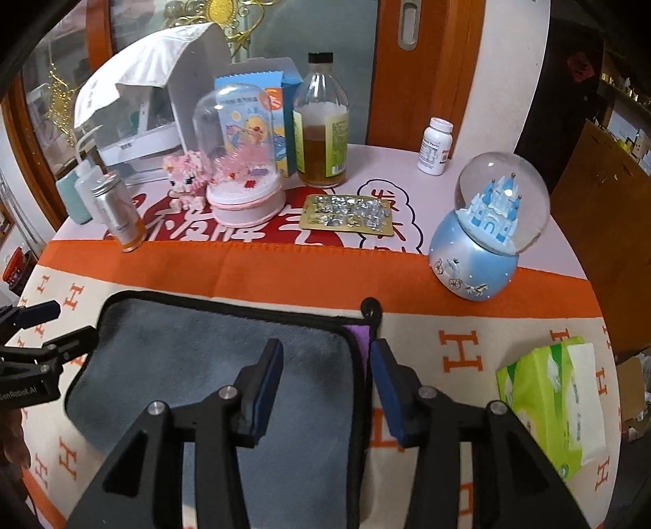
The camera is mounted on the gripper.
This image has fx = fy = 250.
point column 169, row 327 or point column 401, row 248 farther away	point column 401, row 248
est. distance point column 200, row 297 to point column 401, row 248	235mm
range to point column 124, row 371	175mm
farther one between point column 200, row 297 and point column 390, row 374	point column 200, row 297
